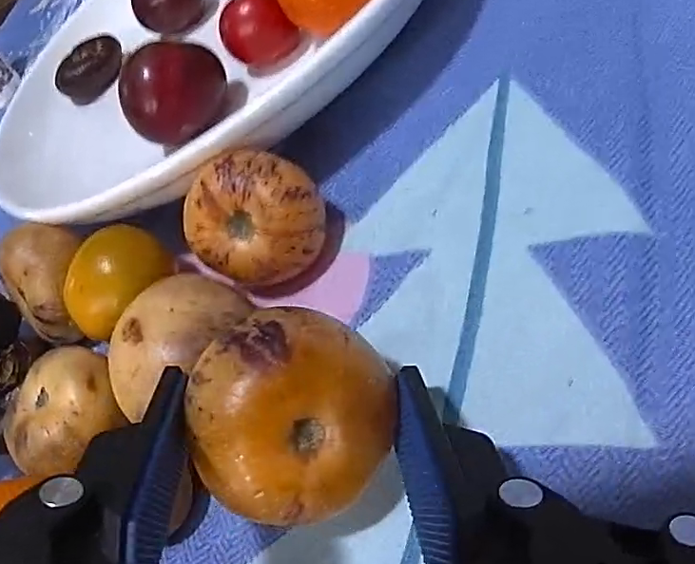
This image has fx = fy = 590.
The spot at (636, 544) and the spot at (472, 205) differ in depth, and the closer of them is the spot at (636, 544).
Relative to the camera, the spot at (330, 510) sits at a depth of 110 mm.
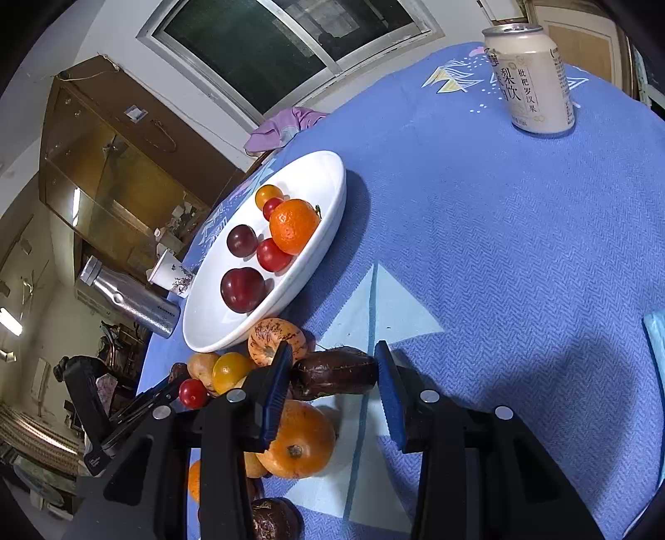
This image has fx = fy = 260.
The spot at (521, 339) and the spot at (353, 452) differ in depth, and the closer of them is the spot at (521, 339).
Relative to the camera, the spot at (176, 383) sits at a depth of 234 mm.
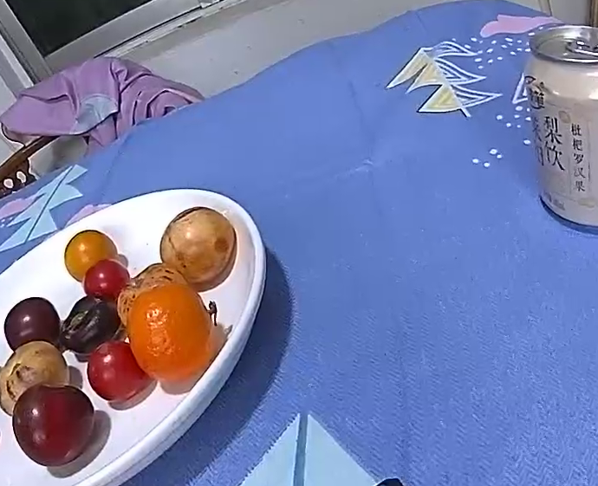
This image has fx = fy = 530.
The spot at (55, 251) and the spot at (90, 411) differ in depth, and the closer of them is the spot at (90, 411).
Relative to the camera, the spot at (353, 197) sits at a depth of 347 mm.
